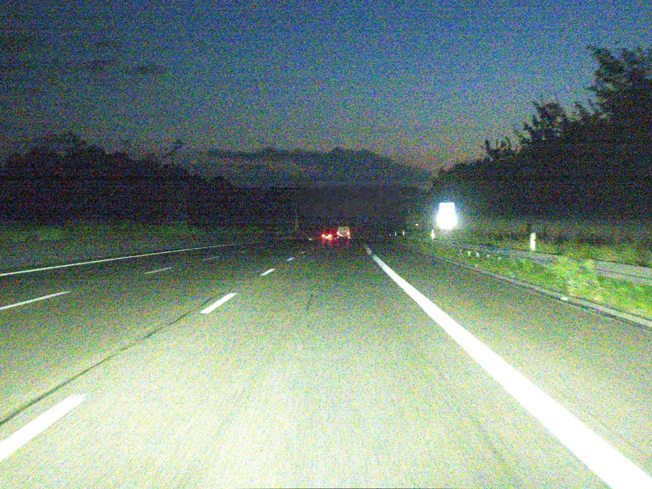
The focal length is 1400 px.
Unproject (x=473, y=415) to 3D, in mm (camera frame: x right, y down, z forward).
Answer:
(1183, 1360, 11164)

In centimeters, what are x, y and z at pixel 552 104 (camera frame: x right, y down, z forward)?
(978, -599, 6010)

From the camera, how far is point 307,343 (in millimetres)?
17275

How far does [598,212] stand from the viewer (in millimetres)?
44761

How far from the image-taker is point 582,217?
48.1m

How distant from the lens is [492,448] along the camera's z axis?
9.60 m

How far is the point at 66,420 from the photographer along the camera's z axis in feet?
34.8

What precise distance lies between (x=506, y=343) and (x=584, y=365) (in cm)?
260

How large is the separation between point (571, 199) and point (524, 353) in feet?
114

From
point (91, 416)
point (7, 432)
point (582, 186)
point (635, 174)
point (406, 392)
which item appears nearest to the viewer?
point (7, 432)

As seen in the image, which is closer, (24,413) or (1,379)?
(24,413)

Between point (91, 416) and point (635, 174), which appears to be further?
point (635, 174)

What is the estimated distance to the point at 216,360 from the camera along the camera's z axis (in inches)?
594

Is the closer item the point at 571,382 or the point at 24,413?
the point at 24,413

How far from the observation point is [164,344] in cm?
1677

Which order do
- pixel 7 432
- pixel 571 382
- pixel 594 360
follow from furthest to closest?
pixel 594 360 > pixel 571 382 > pixel 7 432

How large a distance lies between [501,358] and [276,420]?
5681 millimetres

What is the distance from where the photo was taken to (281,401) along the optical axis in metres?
11.8

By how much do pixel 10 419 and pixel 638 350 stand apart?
29.6 ft

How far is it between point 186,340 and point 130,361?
8.83 feet

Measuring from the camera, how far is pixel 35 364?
47.7 ft

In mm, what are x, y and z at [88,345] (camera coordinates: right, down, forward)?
(-2851, 1207, 16788)

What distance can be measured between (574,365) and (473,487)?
7289 millimetres
